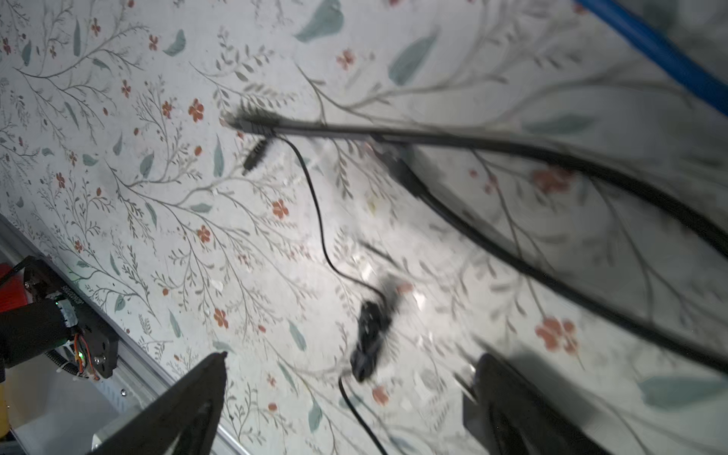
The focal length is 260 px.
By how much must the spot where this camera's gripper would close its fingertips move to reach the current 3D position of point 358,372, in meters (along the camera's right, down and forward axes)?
(0.006, 0.043, 0.074)

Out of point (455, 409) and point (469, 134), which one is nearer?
point (469, 134)

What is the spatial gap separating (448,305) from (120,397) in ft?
1.445

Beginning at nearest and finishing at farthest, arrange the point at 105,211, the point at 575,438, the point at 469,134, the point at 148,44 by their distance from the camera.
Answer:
the point at 575,438, the point at 469,134, the point at 148,44, the point at 105,211

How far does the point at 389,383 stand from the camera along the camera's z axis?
0.578ft

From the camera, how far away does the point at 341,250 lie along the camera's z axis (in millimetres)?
174

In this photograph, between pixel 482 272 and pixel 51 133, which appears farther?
pixel 51 133

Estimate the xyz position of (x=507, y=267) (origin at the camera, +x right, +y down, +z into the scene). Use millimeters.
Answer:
(84, 23, 136)

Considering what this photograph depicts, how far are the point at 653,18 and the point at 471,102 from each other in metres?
0.068

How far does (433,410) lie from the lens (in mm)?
166

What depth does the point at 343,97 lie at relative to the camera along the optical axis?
156 mm

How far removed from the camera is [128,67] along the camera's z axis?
0.229 metres

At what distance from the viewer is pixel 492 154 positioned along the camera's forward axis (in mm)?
130

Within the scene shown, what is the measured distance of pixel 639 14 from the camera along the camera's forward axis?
0.336 ft

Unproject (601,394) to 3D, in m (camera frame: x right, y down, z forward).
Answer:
(0.126, 0.081, 0.128)

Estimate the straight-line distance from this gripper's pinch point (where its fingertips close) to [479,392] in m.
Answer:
0.050

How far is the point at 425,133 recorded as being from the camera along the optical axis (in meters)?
0.141

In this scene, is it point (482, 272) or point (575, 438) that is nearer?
point (575, 438)

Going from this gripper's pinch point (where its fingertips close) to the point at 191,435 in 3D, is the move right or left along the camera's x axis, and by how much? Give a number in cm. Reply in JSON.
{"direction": "left", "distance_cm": 4.8}

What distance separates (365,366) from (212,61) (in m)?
0.230

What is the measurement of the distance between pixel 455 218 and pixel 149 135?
26.8cm

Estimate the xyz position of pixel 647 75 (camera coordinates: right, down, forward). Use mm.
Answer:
(121, -56, 104)

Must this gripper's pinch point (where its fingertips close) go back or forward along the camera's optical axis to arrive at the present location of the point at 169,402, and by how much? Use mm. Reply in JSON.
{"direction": "back", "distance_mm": 27}

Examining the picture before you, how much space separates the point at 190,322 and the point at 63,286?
0.254 metres

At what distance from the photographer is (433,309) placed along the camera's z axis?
155mm

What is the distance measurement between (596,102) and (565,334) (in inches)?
4.11

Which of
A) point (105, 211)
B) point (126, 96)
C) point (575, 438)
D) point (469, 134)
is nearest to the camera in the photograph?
point (575, 438)
